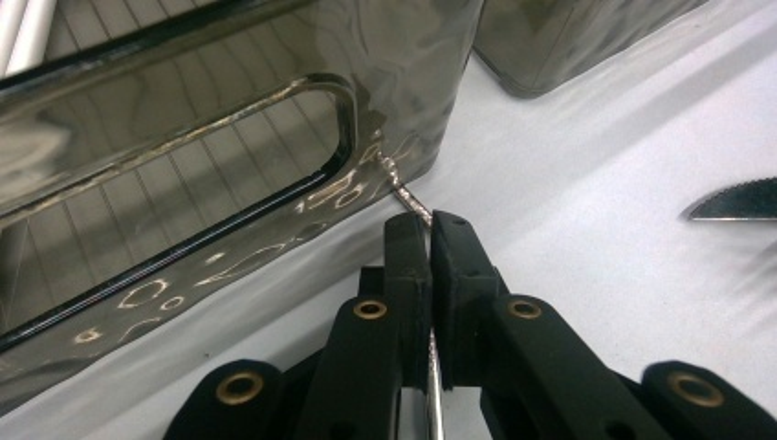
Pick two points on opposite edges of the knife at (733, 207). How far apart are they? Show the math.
Real size ≈ 1.0 cm
Endpoints: (733, 187), (733, 219)
Size in pixels = 219 − 187 = 32 px
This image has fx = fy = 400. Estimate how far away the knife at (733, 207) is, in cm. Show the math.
Depth = focal length × real size ÷ size in pixels = 400 × 1.0 ÷ 32 = 12.5 cm
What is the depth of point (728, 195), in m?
0.121
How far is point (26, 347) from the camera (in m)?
0.076
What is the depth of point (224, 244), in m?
0.087
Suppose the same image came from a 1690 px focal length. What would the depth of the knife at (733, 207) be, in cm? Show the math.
Depth = focal length × real size ÷ size in pixels = 1690 × 1.0 ÷ 32 = 52.8 cm
